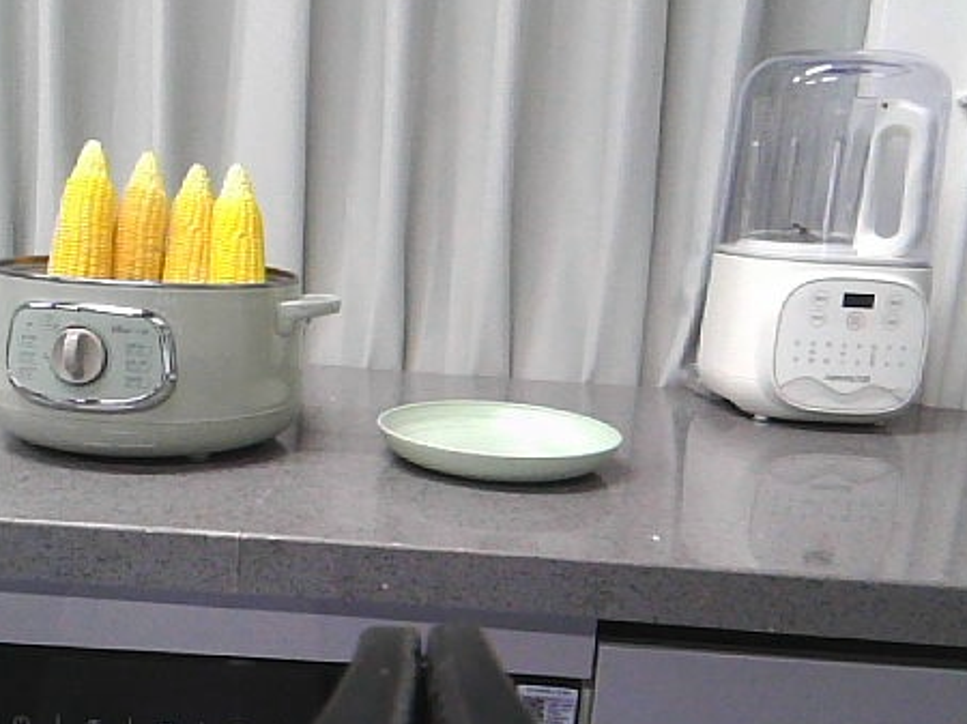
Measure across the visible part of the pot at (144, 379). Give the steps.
Actual span ≈ 12.2 cm
Endpoints: (141, 454), (150, 282)
Span in pixels = √((150 - 141)² + (454 - 282)²) = 172 px
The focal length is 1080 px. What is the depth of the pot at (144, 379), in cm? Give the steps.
Depth = focal length × actual span / span in pixels = 1080 × 12.2 / 172 = 76.6 cm
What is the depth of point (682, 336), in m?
1.255
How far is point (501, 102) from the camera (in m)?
1.201
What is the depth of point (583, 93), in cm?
122.0
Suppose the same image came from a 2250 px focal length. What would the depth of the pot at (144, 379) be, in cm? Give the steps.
Depth = focal length × actual span / span in pixels = 2250 × 12.2 / 172 = 159.6 cm
